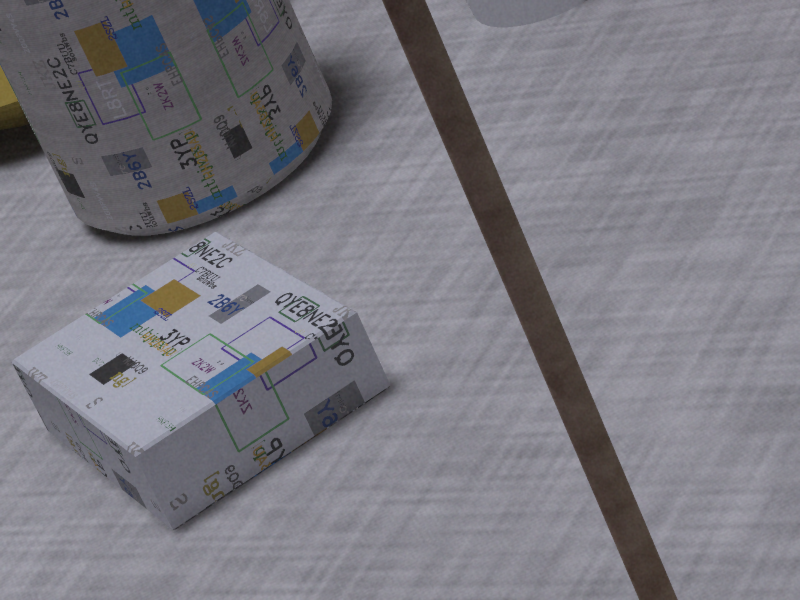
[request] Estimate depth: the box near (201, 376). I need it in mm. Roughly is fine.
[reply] About 747 millimeters
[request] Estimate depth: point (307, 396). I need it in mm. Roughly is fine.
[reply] About 745 millimeters
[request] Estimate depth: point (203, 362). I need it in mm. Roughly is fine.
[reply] About 752 millimeters
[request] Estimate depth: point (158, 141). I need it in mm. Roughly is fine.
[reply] About 858 millimeters
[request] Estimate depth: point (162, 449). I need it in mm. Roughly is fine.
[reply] About 730 millimeters
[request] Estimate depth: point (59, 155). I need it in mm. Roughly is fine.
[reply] About 877 millimeters
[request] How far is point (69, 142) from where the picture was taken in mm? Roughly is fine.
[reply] About 868 millimeters
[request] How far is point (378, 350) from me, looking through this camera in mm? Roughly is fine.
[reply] About 775 millimeters
